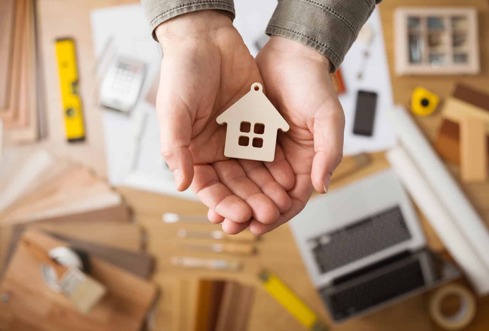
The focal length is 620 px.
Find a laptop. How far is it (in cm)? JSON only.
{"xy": [366, 247], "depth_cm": 137.7}
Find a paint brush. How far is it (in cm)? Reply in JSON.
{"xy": [71, 280], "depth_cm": 132.6}
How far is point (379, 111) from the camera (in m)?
1.401
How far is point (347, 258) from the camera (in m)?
1.377
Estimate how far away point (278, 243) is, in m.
1.396
